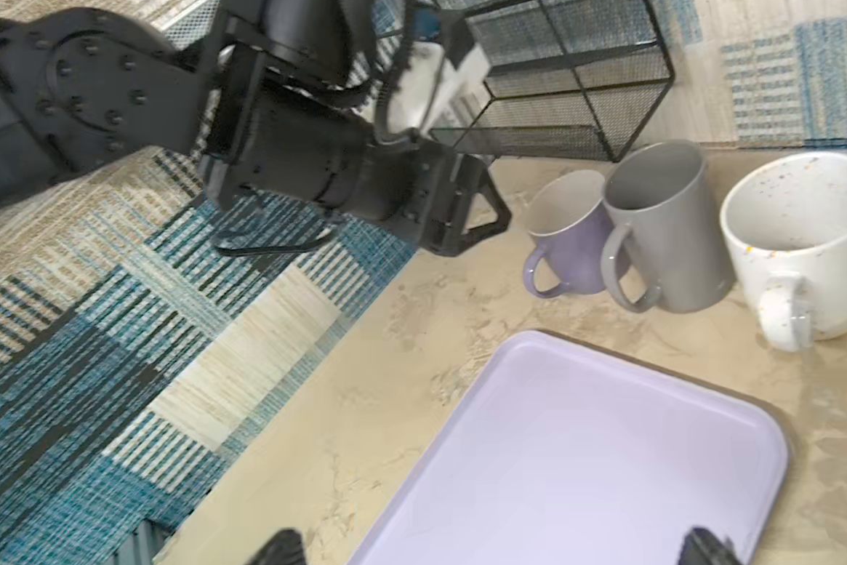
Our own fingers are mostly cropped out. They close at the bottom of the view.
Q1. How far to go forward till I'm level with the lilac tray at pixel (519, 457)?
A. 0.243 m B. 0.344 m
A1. A

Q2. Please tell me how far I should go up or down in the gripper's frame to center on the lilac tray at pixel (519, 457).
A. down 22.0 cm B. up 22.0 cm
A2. A

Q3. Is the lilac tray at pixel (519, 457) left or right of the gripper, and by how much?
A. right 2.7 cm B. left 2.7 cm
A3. A

